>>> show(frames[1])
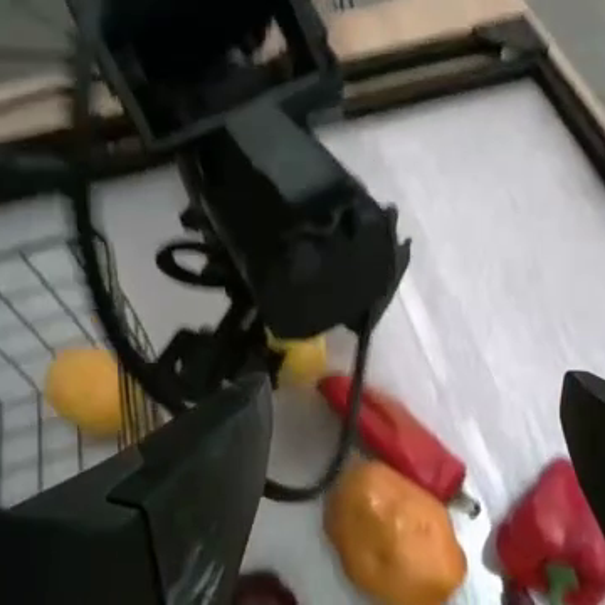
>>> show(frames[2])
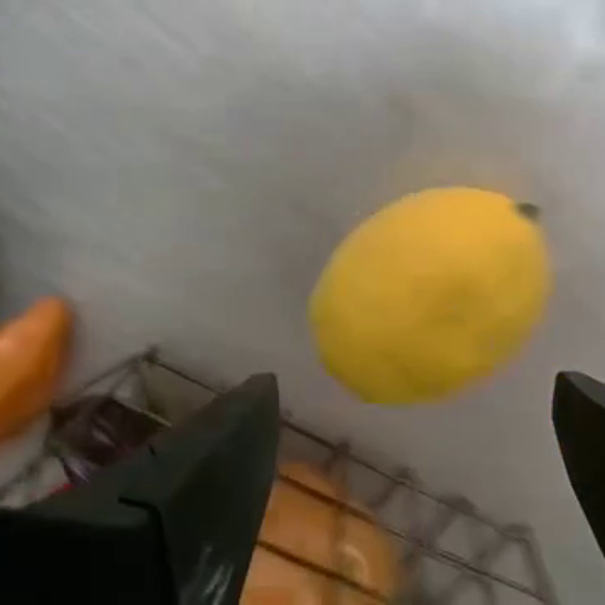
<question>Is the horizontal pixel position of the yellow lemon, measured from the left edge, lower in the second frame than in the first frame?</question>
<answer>No.</answer>
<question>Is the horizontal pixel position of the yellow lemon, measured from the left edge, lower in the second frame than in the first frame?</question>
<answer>No.</answer>
